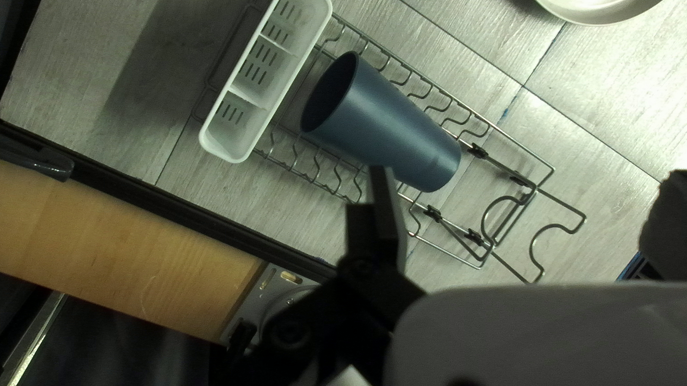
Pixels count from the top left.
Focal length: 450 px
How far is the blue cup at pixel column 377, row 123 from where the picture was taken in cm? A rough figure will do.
40 cm
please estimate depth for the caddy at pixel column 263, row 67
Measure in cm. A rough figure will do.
43 cm
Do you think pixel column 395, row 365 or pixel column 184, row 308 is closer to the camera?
Pixel column 395, row 365
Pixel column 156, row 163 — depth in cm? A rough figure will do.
47 cm
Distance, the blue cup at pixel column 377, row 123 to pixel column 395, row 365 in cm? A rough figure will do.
34 cm
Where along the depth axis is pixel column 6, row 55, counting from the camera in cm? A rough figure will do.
41 cm
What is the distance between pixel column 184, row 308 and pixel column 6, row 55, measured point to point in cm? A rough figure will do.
31 cm
